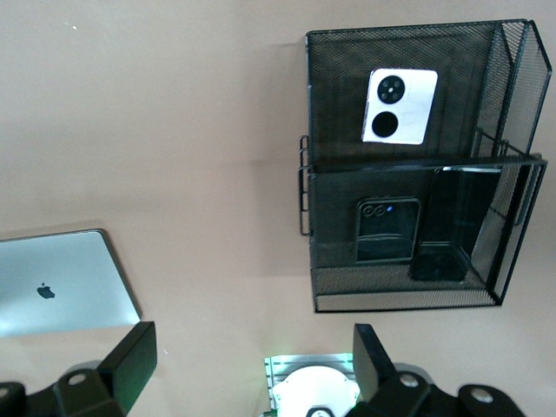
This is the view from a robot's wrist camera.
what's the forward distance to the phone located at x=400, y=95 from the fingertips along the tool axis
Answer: about 23.8 cm
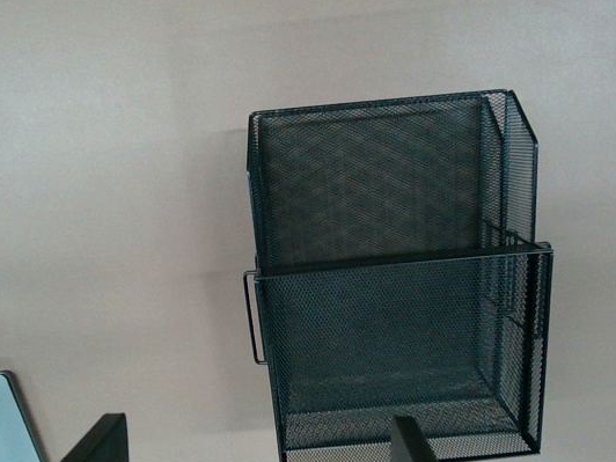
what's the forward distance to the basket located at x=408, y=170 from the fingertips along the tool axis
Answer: about 34.5 cm
